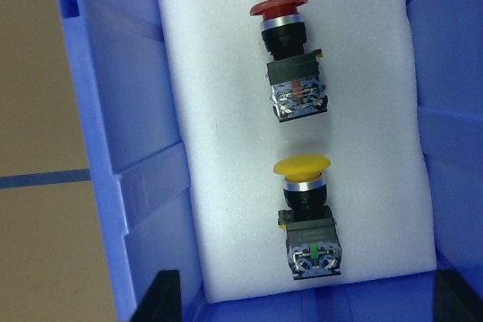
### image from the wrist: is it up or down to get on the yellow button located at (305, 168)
Up.

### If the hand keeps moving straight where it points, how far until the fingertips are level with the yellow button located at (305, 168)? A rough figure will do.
Approx. 11 cm.

